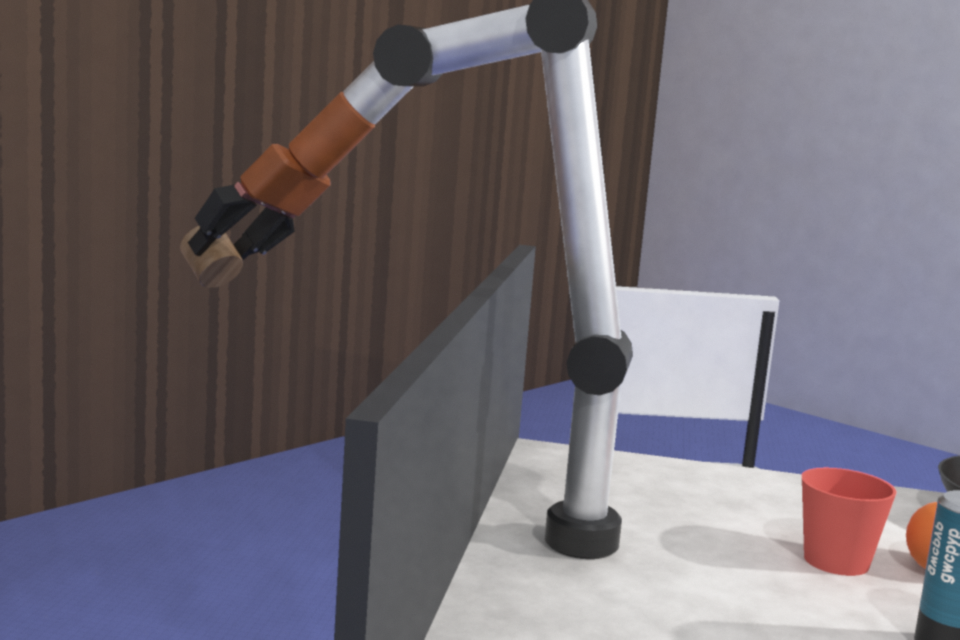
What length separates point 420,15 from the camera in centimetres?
388.2

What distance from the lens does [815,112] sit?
4571 mm

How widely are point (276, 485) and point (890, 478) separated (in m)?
2.12

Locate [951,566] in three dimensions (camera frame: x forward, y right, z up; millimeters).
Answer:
(938, 384, -201)

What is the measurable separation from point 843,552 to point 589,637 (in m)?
0.30

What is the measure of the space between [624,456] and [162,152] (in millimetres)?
2223

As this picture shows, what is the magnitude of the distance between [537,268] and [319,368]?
116.0 centimetres

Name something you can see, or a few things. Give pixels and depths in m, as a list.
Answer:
- cup [843, 520]: 1.088 m

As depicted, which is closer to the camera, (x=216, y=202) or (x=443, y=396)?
(x=443, y=396)

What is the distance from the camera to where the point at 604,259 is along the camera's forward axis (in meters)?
1.06

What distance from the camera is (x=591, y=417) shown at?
108.1 cm

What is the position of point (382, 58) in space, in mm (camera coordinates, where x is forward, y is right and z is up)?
(1067, -90, 242)

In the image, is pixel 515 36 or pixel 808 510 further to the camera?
pixel 808 510

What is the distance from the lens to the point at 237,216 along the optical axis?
111.3 cm

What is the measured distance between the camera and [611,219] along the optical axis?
496.5 cm

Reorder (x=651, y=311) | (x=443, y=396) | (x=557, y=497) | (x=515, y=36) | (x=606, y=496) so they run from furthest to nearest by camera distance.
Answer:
1. (x=651, y=311)
2. (x=557, y=497)
3. (x=606, y=496)
4. (x=515, y=36)
5. (x=443, y=396)

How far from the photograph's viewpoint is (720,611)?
3.322 feet

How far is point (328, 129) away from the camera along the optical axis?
109.3cm
